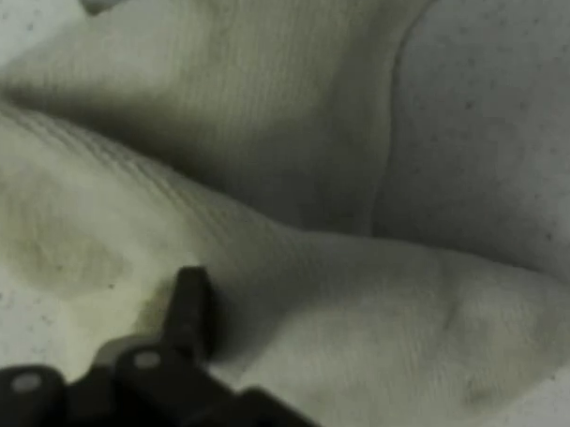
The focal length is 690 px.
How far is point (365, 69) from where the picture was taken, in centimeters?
Its depth is about 19.5 cm.

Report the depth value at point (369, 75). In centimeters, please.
Around 19.7 cm.

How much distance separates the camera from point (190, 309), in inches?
Maybe 5.3 in.

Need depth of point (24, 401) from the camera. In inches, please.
Depth: 4.0 in.

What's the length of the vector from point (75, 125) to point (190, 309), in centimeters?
I get 6.9 cm.

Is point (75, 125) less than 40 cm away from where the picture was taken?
Yes.

